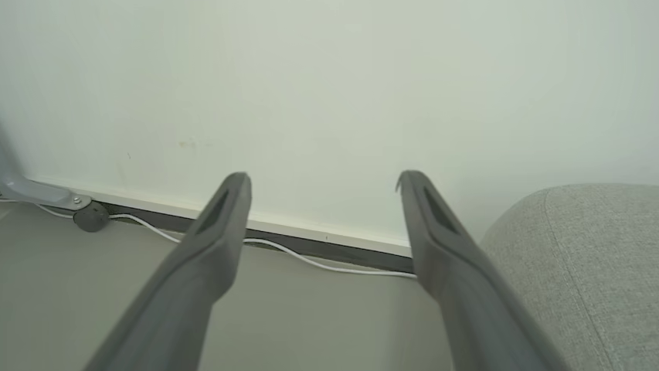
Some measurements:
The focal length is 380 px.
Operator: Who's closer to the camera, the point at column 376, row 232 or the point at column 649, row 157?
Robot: The point at column 649, row 157
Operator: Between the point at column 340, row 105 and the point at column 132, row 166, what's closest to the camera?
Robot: The point at column 340, row 105
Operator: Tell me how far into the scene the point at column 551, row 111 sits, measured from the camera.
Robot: Around 18.4 in
